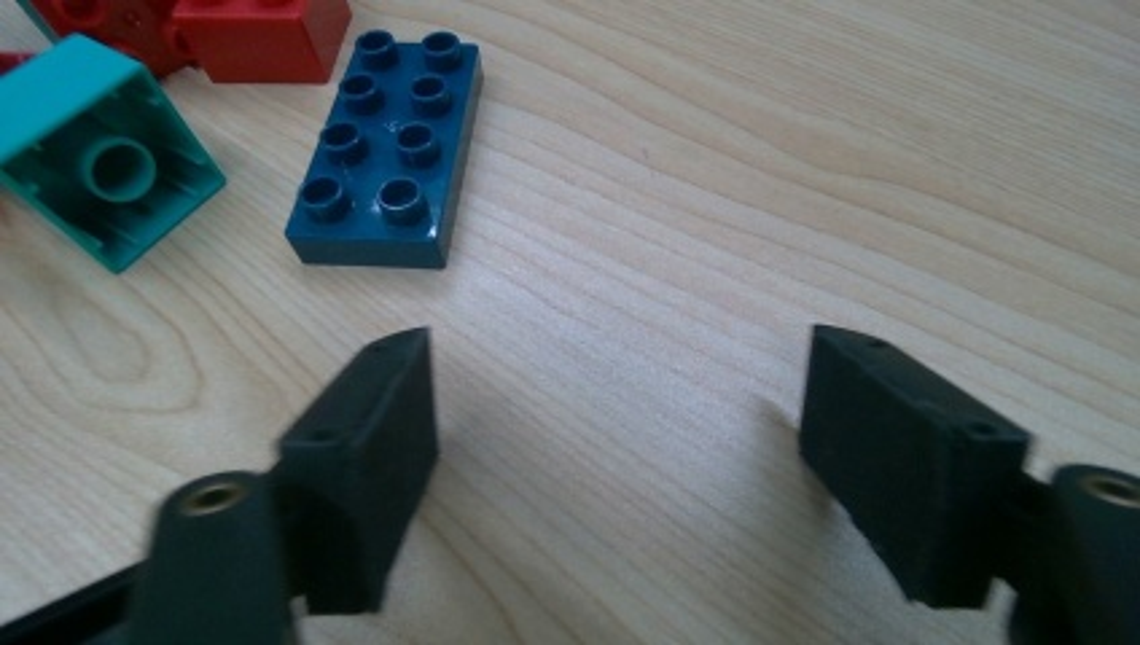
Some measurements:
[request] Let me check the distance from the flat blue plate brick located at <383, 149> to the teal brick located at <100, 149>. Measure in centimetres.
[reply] approx. 5.3 cm
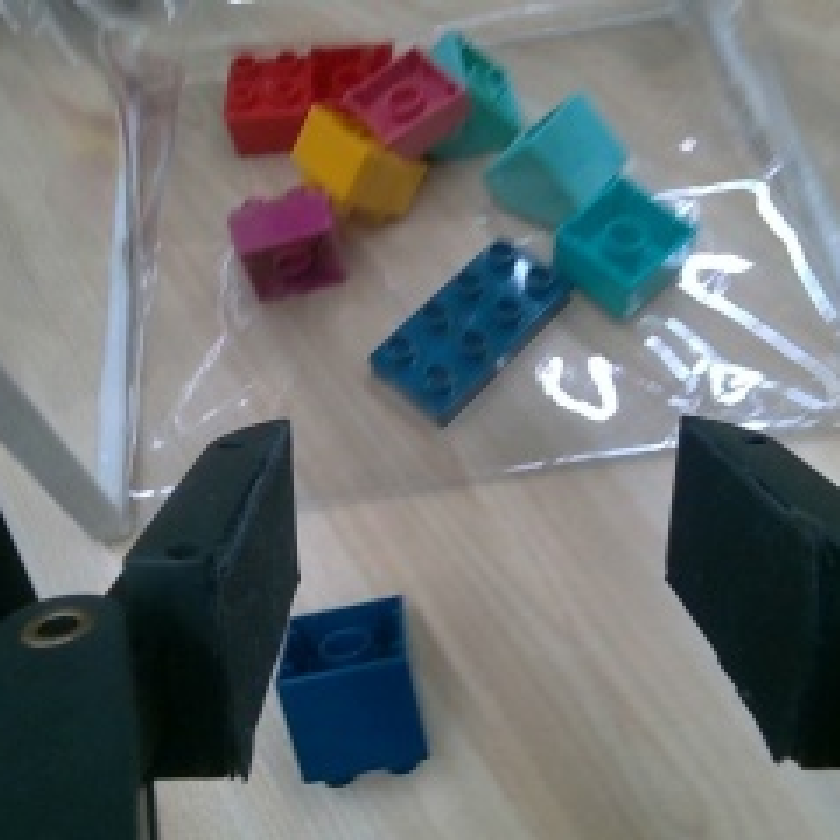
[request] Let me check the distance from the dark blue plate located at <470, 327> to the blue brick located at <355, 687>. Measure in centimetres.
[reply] approx. 11.3 cm
